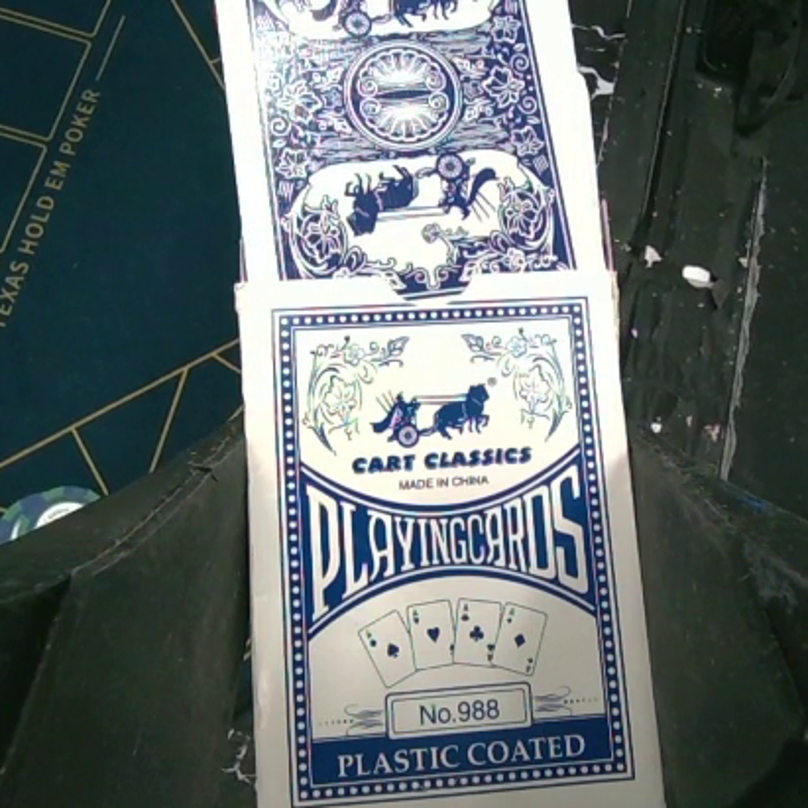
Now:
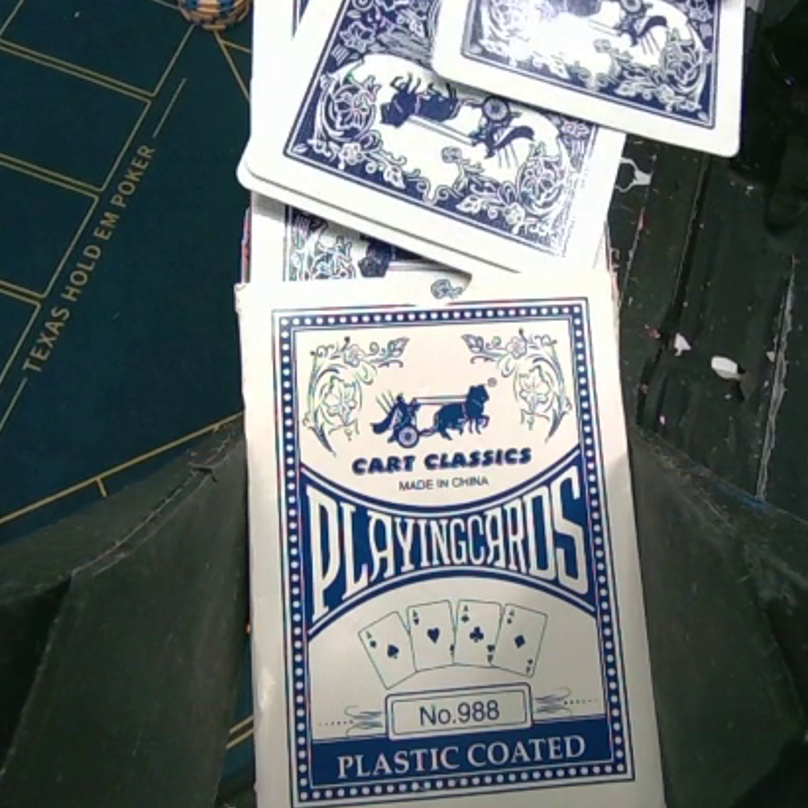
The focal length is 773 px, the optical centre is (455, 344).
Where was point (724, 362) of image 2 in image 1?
[696, 271]
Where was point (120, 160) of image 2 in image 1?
[65, 106]
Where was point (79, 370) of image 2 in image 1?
[44, 323]
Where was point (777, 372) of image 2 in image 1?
[750, 278]
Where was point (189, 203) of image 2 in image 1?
[139, 146]
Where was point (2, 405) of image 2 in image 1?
out of view
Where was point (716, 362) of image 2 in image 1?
[688, 272]
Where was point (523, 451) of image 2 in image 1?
moved
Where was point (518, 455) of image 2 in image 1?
moved
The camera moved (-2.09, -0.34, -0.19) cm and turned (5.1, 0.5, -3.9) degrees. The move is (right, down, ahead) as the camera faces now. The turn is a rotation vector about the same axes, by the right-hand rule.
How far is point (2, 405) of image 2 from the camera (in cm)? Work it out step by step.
Same point in image 1: out of view, so can't triangulate
Estimated depth ~ 35.7 cm
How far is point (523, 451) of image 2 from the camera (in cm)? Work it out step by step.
Same point in image 1: it moved, so can't triangulate
Estimated depth ~ 13.0 cm
